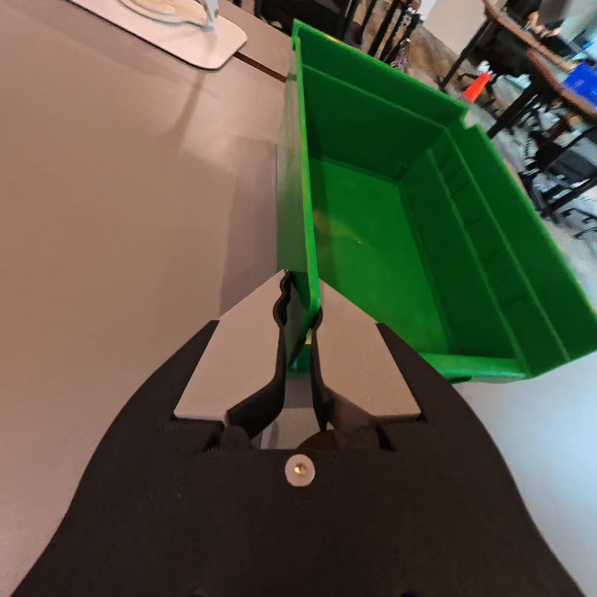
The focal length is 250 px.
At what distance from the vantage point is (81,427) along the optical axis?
133 mm

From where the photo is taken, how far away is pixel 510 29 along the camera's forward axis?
8.282ft

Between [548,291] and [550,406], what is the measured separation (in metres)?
0.17

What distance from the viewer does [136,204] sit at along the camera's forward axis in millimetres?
202

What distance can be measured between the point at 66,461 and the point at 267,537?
0.14 meters

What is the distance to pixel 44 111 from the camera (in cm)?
21.1

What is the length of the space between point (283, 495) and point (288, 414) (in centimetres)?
13.3

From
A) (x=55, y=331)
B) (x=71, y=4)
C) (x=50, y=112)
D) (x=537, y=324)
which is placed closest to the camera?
(x=55, y=331)

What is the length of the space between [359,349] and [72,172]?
253 millimetres

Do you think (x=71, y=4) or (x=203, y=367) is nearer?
(x=203, y=367)

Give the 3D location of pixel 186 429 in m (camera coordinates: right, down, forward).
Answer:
(-0.027, 0.032, 0.060)

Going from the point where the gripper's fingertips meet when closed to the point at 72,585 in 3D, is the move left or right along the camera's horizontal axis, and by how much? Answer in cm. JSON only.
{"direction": "left", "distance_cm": 3.3}

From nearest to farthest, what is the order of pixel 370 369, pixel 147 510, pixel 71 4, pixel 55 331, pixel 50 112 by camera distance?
pixel 147 510
pixel 370 369
pixel 55 331
pixel 50 112
pixel 71 4

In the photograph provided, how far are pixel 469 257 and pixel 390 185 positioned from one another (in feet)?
0.48

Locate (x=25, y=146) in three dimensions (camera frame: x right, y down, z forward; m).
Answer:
(-0.208, -0.116, 0.191)

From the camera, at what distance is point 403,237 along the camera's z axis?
28.6 cm

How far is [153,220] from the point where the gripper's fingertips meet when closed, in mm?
134

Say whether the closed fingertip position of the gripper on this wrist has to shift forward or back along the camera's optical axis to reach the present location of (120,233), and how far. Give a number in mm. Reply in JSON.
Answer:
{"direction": "forward", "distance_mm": 34}

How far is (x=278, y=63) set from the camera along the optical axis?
39.7cm

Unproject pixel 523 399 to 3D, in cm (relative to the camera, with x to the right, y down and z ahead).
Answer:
(23.1, 10.3, 25.7)

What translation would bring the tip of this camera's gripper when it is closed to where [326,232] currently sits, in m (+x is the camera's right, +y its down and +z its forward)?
(0.029, -0.052, 0.098)

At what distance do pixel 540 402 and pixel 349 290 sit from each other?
0.791 ft

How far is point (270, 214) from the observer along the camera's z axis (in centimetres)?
24.8

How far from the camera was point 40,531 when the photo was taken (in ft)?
0.37

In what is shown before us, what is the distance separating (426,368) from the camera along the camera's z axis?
3.03 inches

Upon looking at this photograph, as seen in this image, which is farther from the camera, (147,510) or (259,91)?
(259,91)

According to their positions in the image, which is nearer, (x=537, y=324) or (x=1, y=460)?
(x=1, y=460)
